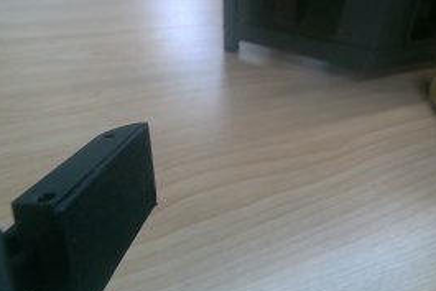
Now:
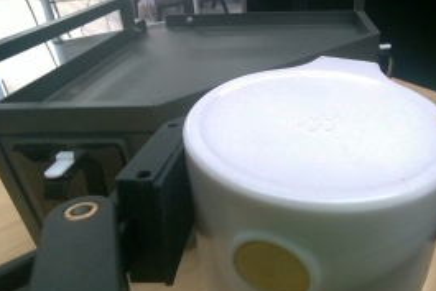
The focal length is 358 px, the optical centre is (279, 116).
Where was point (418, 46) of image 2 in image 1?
out of view
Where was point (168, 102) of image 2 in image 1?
out of view
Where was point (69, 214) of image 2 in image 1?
on the gripper
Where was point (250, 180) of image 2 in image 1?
out of view
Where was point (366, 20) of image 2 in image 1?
out of view
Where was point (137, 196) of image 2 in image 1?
on the gripper
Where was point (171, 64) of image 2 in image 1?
out of view
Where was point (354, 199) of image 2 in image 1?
out of view
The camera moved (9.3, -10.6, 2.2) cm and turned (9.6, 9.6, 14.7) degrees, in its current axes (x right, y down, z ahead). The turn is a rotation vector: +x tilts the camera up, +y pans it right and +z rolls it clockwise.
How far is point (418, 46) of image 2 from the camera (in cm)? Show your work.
Match in image 1: out of view, so can't triangulate
Depth by eye ~ 127.0 cm
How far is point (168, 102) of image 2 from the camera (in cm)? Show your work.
Match in image 1: out of view, so can't triangulate
Depth by eye ~ 24.2 cm
